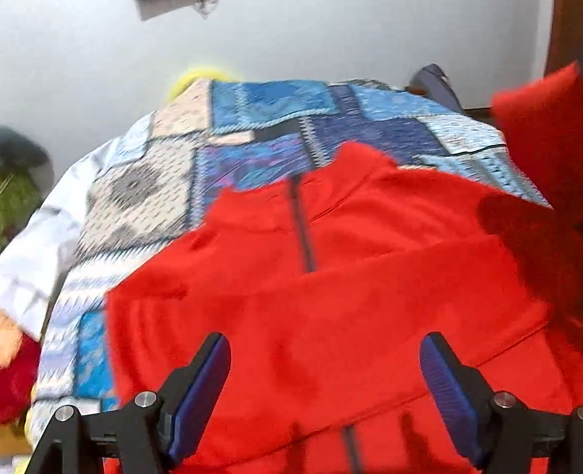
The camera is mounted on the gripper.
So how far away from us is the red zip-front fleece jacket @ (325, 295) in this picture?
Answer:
11.3 inches
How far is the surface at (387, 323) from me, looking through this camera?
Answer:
10.1 inches
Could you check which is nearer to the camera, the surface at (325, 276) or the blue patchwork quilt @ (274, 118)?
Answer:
The surface at (325, 276)
